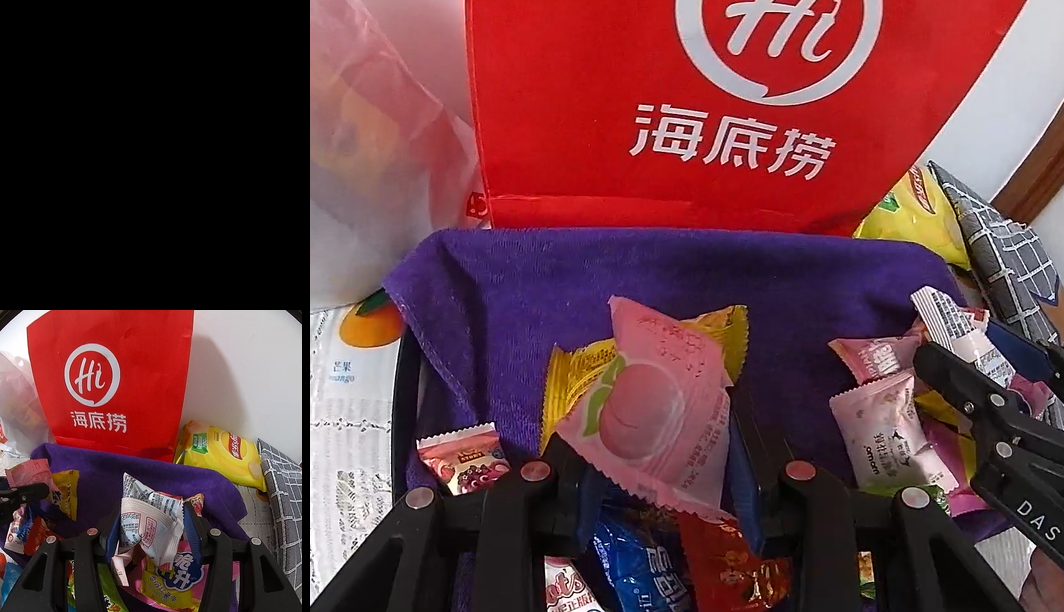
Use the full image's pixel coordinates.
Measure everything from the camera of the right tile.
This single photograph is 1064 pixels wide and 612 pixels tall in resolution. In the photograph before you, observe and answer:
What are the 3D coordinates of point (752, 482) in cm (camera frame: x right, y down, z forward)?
(1.5, 3.8, 7.7)

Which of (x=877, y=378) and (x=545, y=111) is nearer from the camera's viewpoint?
(x=545, y=111)

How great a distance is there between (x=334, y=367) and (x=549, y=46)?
0.183 meters

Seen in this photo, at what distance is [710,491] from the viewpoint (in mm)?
93

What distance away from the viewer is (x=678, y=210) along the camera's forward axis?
189mm

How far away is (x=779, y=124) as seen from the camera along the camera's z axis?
0.502 feet

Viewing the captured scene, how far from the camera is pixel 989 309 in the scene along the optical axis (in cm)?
30.6

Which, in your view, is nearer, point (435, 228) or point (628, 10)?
point (628, 10)

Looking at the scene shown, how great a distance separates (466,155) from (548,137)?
9.0 centimetres

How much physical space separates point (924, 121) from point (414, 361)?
0.265 m

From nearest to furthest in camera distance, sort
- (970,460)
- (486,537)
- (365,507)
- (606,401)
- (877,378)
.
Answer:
(486,537) < (606,401) < (365,507) < (970,460) < (877,378)

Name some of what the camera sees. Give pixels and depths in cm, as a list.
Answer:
- small pink candy [464,453]: 12.6 cm
- yellow packet [578,370]: 15.5 cm
- blue packet [638,566]: 11.3 cm
- white packet [950,327]: 14.0 cm
- red packet [736,574]: 11.5 cm
- purple towel [519,289]: 18.0 cm

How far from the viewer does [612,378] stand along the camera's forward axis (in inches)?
3.73

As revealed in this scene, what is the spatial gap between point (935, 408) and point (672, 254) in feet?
0.536

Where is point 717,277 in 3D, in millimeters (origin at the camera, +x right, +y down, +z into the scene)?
(18, -16, 218)

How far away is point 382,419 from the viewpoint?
135 mm

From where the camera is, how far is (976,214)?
288 millimetres

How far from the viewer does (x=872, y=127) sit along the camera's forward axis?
0.159m
